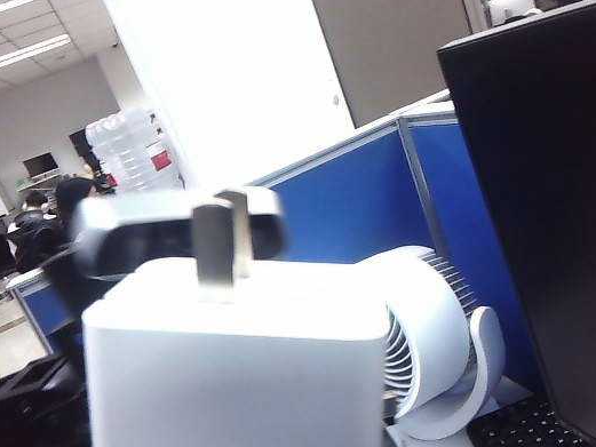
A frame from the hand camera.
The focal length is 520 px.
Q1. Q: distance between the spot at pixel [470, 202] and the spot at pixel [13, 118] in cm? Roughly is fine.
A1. 555

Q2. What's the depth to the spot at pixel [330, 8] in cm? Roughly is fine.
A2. 170

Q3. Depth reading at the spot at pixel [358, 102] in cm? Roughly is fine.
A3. 177

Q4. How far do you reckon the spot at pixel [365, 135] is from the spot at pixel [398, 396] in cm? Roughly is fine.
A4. 36

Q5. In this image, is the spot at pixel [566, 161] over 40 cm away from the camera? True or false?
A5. false

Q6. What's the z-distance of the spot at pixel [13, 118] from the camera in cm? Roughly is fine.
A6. 522

